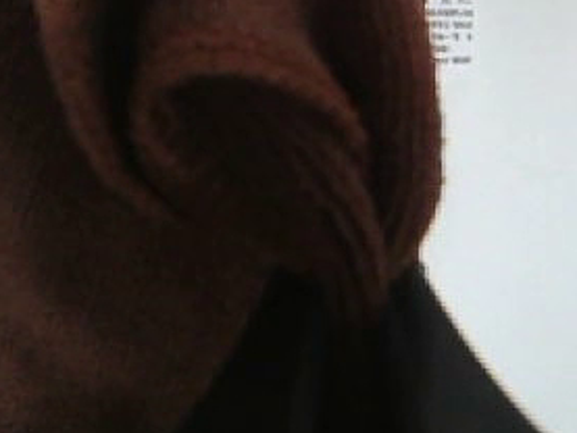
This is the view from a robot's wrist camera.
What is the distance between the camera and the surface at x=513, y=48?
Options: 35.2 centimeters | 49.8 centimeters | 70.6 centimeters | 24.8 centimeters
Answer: 24.8 centimeters
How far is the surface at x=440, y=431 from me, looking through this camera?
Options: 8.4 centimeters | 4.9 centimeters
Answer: 8.4 centimeters
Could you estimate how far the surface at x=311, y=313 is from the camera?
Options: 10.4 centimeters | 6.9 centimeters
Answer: 10.4 centimeters
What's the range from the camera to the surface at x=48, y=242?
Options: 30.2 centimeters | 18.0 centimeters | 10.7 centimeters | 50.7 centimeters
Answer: 18.0 centimeters
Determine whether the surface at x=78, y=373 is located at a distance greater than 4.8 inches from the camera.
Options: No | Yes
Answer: Yes
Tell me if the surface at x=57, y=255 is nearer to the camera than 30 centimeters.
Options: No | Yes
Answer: Yes
